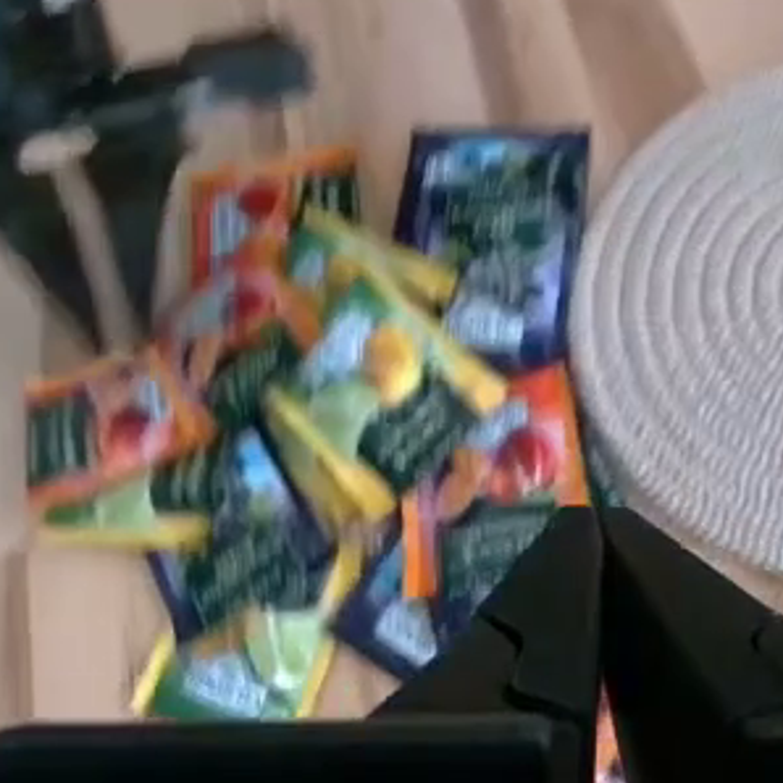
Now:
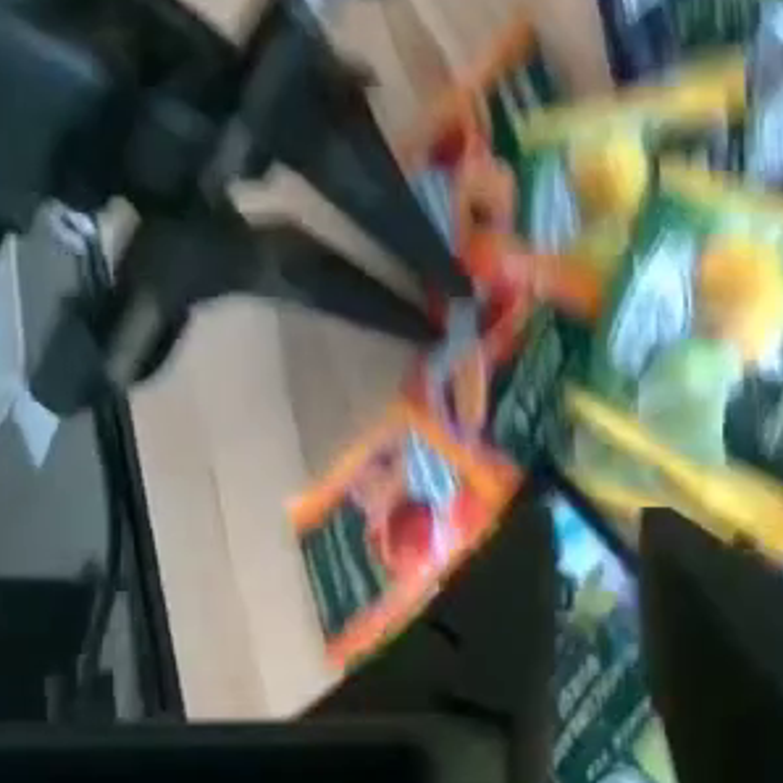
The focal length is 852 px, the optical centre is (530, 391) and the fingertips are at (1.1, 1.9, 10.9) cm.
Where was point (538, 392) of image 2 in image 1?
[250, 380]
